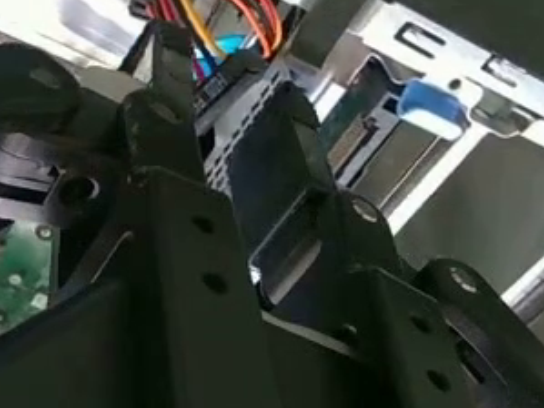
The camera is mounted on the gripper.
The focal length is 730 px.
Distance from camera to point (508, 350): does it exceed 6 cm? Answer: Yes
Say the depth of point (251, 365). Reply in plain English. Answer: The z-distance from the camera to point (251, 365) is 7.5 cm.
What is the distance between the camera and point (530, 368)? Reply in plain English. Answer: The estimated depth of point (530, 368) from the camera is 11.1 cm.
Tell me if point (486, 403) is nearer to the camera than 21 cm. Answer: Yes
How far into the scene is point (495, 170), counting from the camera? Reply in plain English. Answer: The distance between the lens and point (495, 170) is 28.3 cm.
